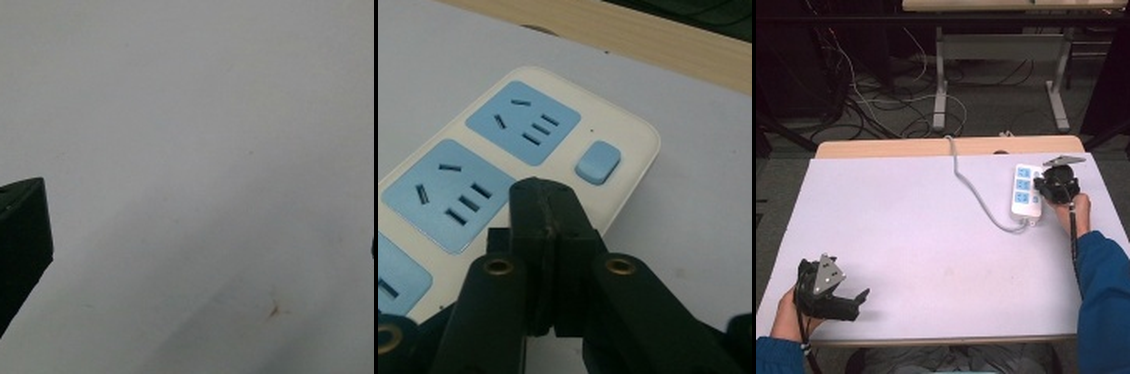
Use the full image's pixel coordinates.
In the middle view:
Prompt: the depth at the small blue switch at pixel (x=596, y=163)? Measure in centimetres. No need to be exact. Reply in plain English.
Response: In camera coordinates, the small blue switch at pixel (x=596, y=163) has a depth of 13 cm.

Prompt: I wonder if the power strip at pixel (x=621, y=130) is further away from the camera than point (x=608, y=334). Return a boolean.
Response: true

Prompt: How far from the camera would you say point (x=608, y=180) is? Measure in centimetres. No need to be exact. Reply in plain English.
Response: The range from the camera to point (x=608, y=180) is 13 cm.

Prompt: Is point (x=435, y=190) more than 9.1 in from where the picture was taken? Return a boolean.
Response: false

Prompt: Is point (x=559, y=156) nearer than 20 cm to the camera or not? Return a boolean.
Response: true

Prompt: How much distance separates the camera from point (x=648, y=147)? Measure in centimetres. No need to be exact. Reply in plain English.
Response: Point (x=648, y=147) is at a depth of 14 cm.

